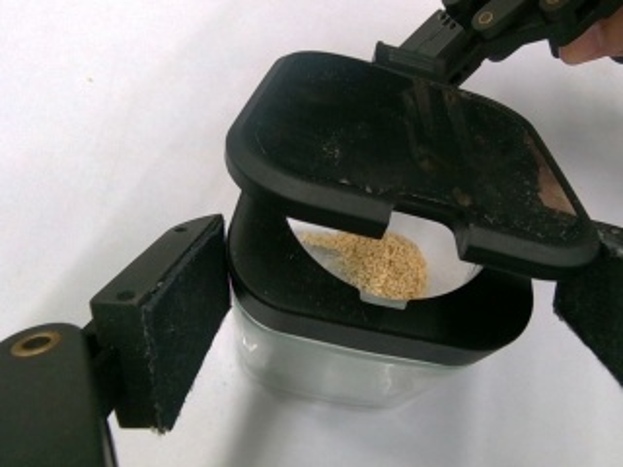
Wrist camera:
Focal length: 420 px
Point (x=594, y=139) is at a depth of 255 mm.
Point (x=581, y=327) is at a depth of 89 mm.
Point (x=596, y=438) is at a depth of 163 mm.
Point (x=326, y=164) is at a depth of 76 mm.
